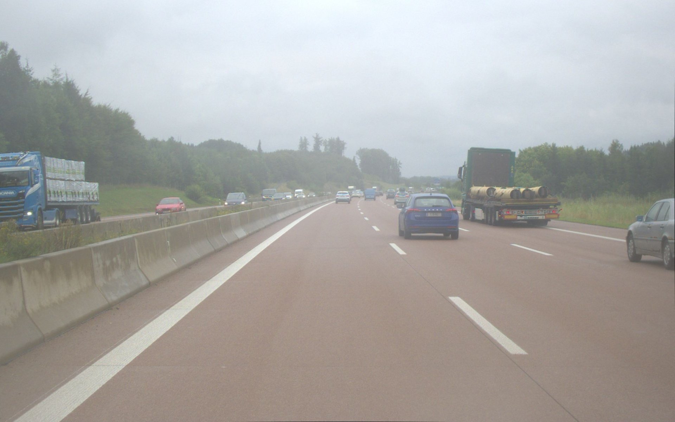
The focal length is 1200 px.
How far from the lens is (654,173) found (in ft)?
168

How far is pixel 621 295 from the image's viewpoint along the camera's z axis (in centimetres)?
1795

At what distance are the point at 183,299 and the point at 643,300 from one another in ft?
21.4

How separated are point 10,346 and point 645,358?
5773 millimetres

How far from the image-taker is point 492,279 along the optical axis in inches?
821

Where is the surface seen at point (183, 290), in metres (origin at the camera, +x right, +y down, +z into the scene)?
(-2.31, 1.27, 18.35)

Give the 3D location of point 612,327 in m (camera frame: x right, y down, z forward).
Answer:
(3.15, 1.37, 13.71)

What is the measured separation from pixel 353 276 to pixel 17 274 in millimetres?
10683

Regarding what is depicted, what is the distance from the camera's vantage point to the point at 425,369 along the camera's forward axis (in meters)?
10.4

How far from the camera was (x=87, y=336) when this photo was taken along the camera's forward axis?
12.7 metres

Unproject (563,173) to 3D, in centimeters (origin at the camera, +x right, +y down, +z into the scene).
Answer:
(990, -144, 5231)

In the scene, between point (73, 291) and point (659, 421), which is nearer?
point (659, 421)

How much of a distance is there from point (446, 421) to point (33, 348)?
466 centimetres

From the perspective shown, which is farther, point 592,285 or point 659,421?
point 592,285

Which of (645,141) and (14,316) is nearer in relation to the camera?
(14,316)

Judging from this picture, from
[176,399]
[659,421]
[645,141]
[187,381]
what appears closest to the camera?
[659,421]

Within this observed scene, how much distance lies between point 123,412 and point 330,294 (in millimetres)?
9627

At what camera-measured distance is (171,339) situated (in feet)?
41.0

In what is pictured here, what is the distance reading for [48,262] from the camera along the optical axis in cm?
1270

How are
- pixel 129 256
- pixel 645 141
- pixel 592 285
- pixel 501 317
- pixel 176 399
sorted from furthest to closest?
pixel 645 141
pixel 592 285
pixel 129 256
pixel 501 317
pixel 176 399

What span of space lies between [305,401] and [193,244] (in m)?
16.0

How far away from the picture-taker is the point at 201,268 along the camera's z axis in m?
23.4

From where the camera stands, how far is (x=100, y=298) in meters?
14.7
